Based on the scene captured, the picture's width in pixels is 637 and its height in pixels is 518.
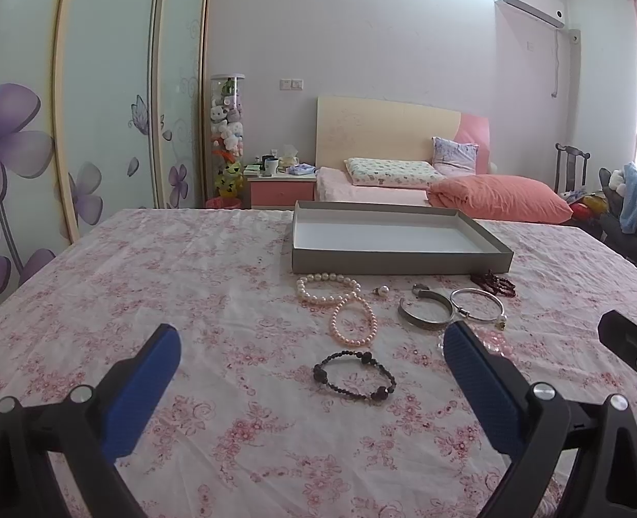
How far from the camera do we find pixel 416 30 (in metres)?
1.952

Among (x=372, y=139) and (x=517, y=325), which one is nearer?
(x=517, y=325)

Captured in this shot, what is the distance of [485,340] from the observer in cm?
29.0

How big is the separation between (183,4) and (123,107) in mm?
986

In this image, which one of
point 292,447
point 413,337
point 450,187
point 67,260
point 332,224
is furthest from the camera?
point 450,187

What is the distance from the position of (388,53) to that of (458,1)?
2.952ft

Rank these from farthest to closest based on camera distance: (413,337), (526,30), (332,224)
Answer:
(526,30) → (332,224) → (413,337)

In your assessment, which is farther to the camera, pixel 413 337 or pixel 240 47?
pixel 240 47

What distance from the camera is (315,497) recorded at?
0.509ft

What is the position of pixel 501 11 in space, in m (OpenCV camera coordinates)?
(1.685, -2.204, 1.823)

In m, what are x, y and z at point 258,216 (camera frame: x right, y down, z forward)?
(-0.112, -0.079, 0.586)

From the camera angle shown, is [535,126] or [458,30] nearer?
[458,30]

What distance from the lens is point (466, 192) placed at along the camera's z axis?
1.324 m

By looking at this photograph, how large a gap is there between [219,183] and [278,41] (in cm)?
118.7

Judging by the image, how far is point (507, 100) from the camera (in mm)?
2229

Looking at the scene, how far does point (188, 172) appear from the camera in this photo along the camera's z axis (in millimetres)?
1989

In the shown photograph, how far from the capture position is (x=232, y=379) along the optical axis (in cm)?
24.1

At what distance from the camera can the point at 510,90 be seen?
2183mm

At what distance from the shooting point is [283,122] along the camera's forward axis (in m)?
2.242

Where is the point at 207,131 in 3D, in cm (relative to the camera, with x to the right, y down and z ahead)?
(-86.3, -98.0, 221.1)

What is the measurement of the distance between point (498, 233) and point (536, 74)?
2.864 metres

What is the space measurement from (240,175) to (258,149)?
1.030 feet

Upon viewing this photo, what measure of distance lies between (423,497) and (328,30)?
2.590m
